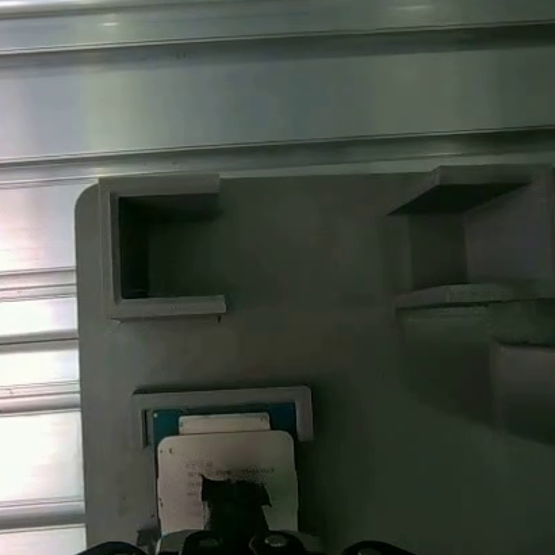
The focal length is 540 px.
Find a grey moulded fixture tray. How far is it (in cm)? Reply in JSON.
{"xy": [482, 230], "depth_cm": 17.4}
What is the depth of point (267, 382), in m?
0.182
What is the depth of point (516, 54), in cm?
19.6
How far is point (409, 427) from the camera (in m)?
0.183
